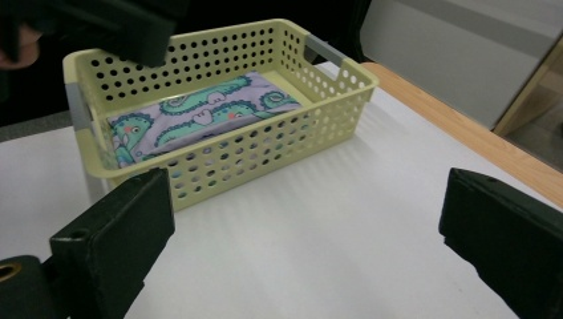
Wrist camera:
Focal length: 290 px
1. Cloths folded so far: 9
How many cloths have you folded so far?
9 cloths
2. How far into the scene is point <450, 73>, counting from the camera (millimetres)? Digits only.
1343
3. I'd like the distance from the camera to point <128, 69>. Report lengths in millimetres. Digits only.
379
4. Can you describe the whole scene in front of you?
Your black gripper fingers are in view on the left and right, over a white tabletop with a wood-coloured edge. Beyond them is a perforated pale yellow-green basket with grey handles, holding a folded purple cloth with teal seahorses. The background is dark on the left and grey on the right.
5. How much distance separates the camera from point <201, 193> (millimetres)? Digits only.
279
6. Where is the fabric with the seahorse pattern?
It is lying inside the pale yellow-green plastic basket.
7. Find the depth of the basket at <266, 145>. Report lengths in millimetres. Digits only.
284
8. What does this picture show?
A pale yellow-green plastic basket with a folded, seahorse-patterned cloth in it sits on a white table, with black gripper fingers in the foreground.
